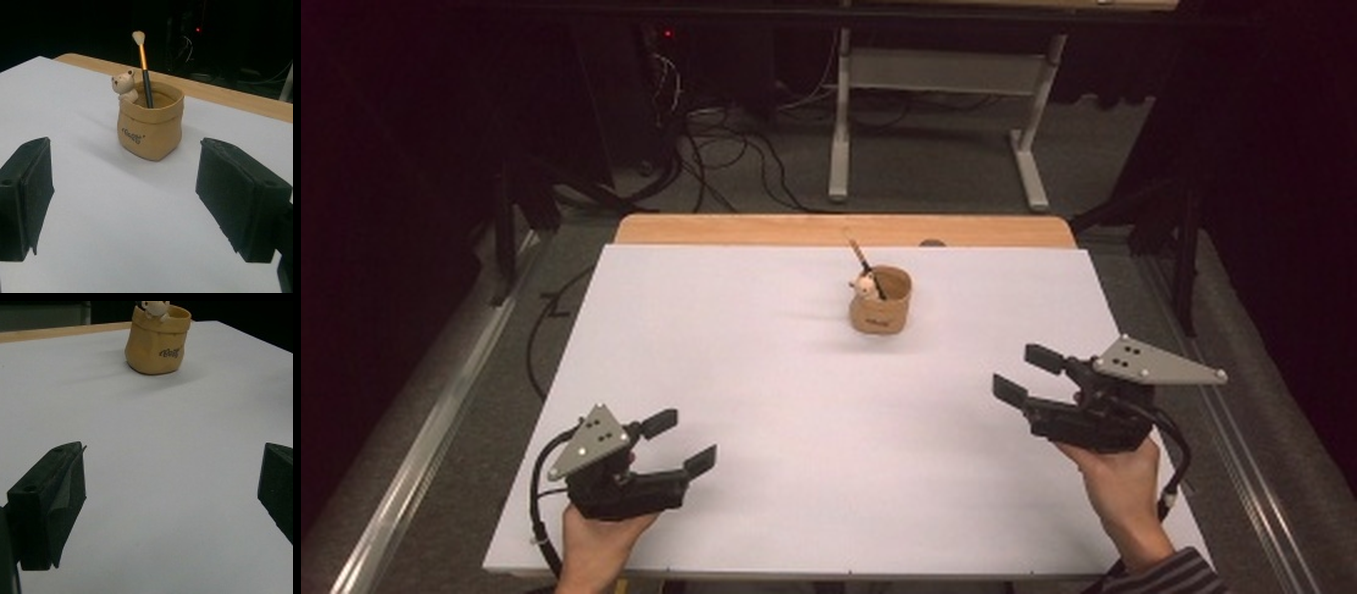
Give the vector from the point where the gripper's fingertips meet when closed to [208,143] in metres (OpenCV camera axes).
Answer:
(0.032, -0.010, -0.010)

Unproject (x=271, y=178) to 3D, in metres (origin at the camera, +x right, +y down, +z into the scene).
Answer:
(0.034, 0.009, 0.080)

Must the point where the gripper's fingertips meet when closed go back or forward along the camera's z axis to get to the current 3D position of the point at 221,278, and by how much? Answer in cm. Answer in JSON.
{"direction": "forward", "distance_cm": 11.8}

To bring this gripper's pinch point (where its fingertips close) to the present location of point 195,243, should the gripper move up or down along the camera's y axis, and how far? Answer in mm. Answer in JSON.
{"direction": "down", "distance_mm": 81}

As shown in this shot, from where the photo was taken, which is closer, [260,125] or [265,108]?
[260,125]

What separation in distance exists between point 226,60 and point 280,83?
0.403 meters

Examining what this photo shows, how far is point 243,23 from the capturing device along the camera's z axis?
160.9 centimetres

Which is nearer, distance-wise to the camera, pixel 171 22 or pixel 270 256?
pixel 270 256

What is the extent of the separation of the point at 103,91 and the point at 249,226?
0.457 metres

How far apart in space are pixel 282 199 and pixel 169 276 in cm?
18.2

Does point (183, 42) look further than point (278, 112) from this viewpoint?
Yes

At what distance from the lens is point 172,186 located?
0.312 metres

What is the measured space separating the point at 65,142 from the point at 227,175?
1.063 ft

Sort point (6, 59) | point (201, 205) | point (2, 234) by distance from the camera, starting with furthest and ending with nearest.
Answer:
point (6, 59) > point (201, 205) > point (2, 234)

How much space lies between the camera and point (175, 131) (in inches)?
13.03

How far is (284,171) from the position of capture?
0.331m

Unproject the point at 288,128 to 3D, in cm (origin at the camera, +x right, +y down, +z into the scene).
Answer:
(19.2, -2.4, 39.9)

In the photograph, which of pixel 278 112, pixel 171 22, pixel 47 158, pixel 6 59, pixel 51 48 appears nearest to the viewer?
pixel 47 158

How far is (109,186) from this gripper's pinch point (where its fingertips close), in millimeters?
206

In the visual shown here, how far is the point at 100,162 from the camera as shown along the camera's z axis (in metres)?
0.343

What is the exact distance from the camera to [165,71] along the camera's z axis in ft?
6.096

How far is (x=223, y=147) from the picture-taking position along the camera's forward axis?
9.9 cm

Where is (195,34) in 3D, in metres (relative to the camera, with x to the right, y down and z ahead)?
(0.344, -0.800, 1.977)

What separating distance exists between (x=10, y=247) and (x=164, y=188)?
9.72 inches

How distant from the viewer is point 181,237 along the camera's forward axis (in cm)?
26.1

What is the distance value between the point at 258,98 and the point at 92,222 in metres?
0.386

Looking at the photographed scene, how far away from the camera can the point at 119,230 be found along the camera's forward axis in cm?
26.5
